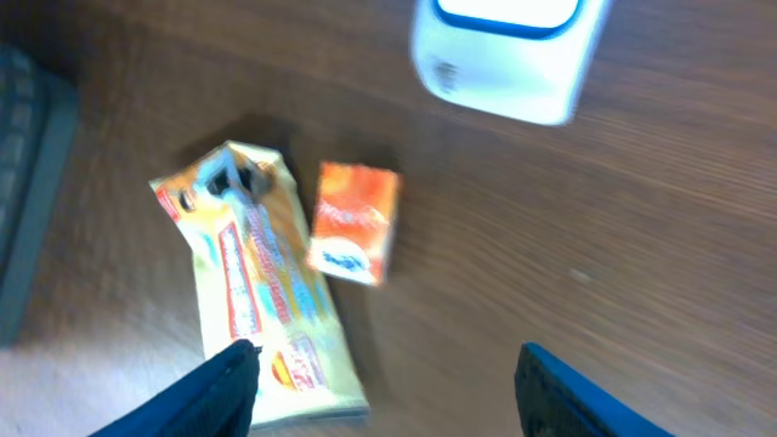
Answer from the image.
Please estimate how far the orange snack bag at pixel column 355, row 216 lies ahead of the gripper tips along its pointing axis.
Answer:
16.2 cm
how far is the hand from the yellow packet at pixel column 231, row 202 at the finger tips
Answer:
22.1 cm
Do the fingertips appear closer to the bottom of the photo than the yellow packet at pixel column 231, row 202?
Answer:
Yes
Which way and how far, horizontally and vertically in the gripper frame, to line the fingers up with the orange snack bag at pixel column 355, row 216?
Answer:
Left 2.0 cm; down 3.5 cm
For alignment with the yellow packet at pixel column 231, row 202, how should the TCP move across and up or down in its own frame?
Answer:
Left 11.1 cm; down 3.6 cm
